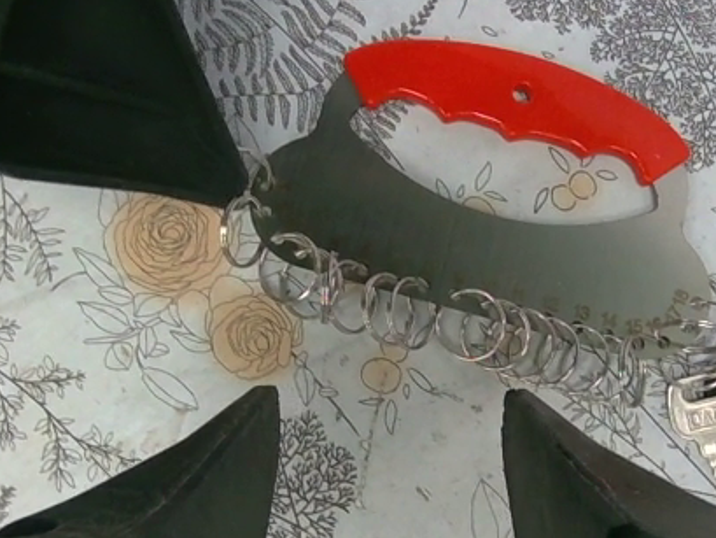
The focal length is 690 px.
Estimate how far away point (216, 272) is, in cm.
21.7
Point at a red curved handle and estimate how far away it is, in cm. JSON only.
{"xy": [524, 95], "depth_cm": 22.8}
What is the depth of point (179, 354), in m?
0.214
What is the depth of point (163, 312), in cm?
21.5
